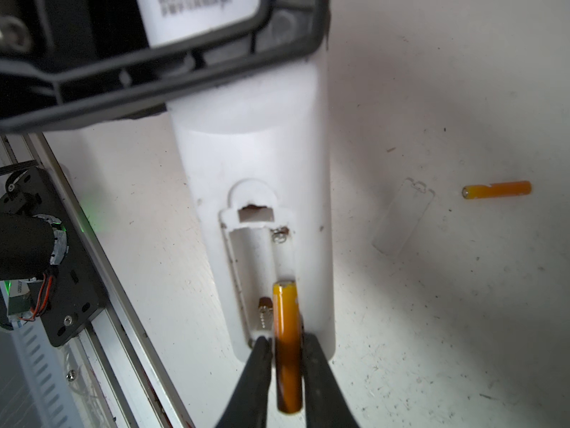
1. Compute the depth of the spot at pixel [446, 138] in camera coordinates.
Maybe 20.6 cm.
2. So how far away from us is the spot at pixel [133, 309] in this picture?
25.3 cm.
3. Kindly provide the distance between the spot at pixel [260, 192] and the spot at pixel [321, 36].
Just about 4.2 cm.
4. distance camera the spot at pixel [325, 77]
It's roughly 6.4 cm from the lens.
